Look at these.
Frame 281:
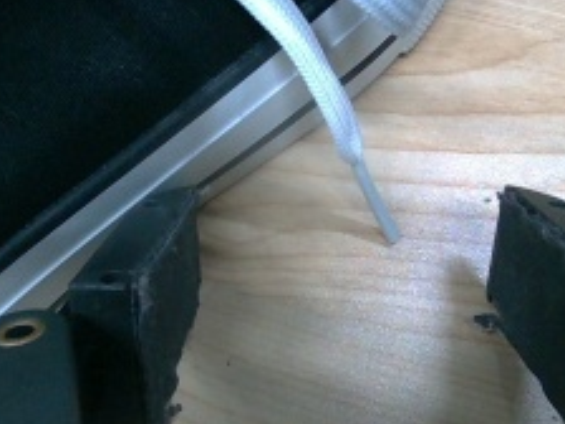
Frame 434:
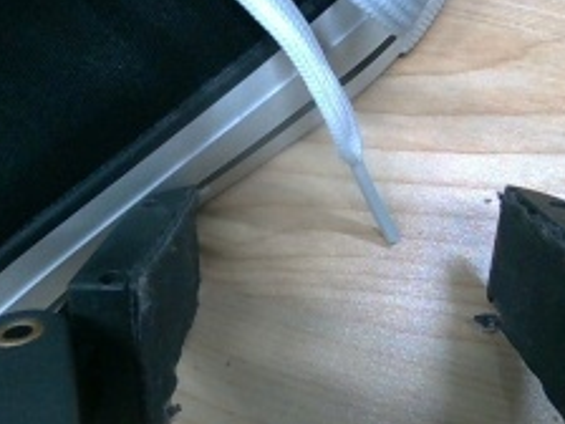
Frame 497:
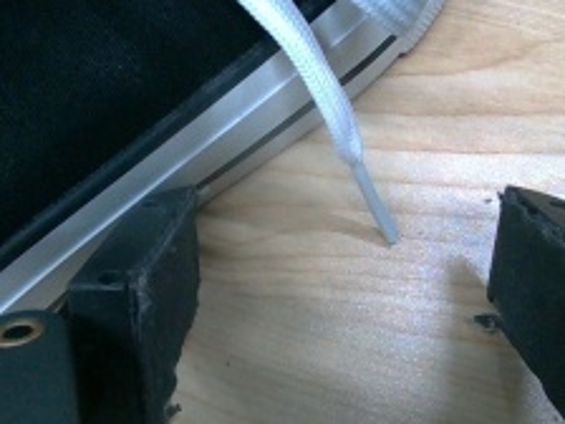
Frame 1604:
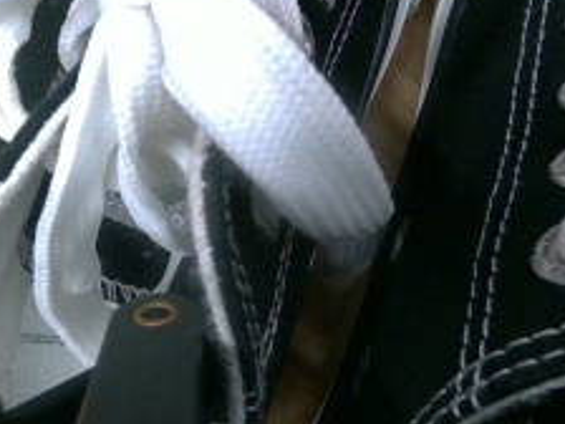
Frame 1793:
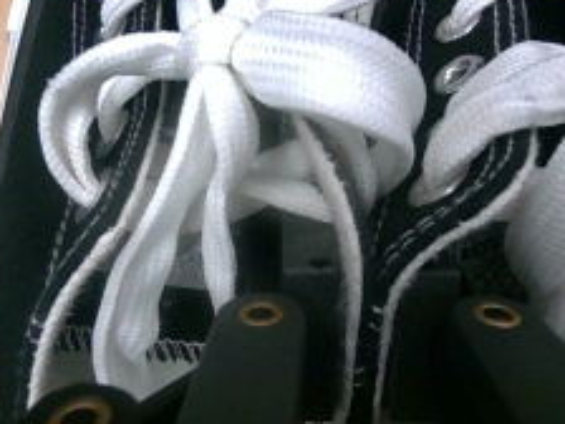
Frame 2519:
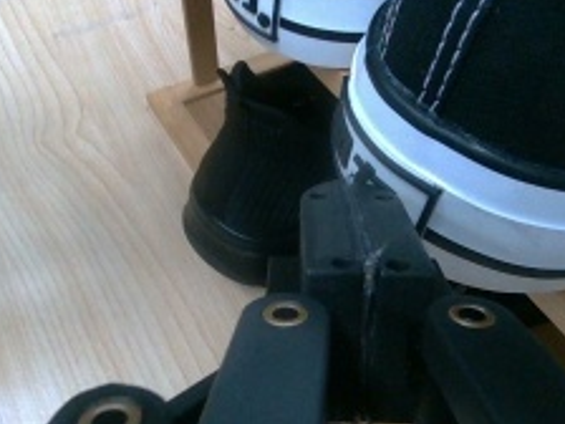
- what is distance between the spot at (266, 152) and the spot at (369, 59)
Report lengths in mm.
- 121 mm.
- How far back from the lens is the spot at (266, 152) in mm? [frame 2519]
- 252 mm.
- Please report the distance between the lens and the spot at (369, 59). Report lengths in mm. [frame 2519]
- 136 mm.
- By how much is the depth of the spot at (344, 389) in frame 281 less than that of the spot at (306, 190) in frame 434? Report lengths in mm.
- 20 mm.
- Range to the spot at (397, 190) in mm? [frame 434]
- 122 mm.
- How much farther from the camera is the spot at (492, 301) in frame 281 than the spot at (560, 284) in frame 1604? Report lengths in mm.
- 45 mm.
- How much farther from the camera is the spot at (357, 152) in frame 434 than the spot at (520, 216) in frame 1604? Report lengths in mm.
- 28 mm.
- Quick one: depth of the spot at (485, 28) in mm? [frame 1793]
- 103 mm.
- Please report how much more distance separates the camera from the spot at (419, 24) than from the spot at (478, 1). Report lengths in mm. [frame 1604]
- 39 mm.
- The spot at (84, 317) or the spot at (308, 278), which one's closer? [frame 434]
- The spot at (84, 317).
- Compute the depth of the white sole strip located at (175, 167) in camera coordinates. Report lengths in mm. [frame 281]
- 96 mm.
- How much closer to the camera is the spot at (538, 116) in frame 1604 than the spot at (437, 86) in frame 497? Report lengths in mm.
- 48 mm.
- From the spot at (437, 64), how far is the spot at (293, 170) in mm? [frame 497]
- 48 mm.
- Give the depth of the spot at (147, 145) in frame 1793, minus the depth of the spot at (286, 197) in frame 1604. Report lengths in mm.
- 45 mm.
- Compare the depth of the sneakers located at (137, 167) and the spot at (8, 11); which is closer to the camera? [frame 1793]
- The sneakers located at (137, 167).
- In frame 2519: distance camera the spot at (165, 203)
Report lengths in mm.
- 362 mm.
